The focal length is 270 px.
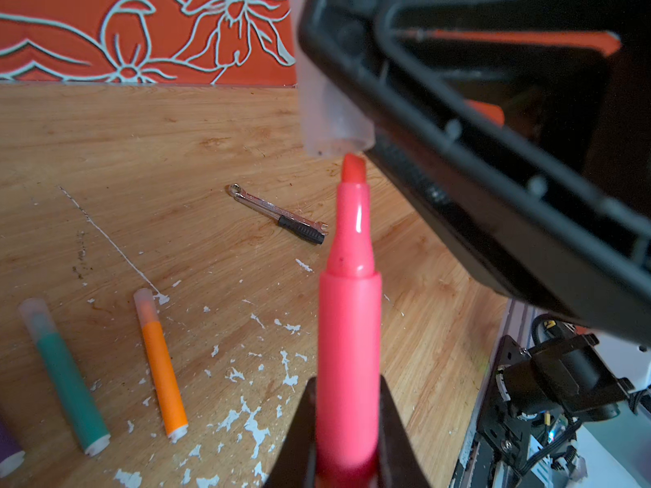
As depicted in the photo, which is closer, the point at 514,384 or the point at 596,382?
the point at 596,382

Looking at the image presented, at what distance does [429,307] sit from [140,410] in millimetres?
391

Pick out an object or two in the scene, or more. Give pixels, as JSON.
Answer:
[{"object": "cap", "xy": [330, 114]}, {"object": "pink-red pen", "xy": [349, 304]}]

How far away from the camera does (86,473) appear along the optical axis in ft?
0.707

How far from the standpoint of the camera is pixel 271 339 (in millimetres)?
323

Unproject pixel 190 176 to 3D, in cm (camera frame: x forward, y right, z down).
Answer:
(41.2, -19.8, -9.4)

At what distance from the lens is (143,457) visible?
231mm

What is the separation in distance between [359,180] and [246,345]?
11.27 inches

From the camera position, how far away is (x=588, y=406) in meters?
0.300

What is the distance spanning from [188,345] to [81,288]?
0.370ft

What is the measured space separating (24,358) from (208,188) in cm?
24.9

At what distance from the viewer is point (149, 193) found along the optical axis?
14.49 inches

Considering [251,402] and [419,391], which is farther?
[419,391]

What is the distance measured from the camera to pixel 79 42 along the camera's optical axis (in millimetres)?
423

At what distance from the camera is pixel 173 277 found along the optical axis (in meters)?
0.320

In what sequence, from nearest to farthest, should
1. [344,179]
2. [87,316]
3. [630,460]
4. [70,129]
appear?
[344,179], [87,316], [70,129], [630,460]

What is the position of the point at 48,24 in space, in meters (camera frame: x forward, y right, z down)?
(0.390, -0.381, -0.283)

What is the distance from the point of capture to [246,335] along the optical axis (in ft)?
1.033
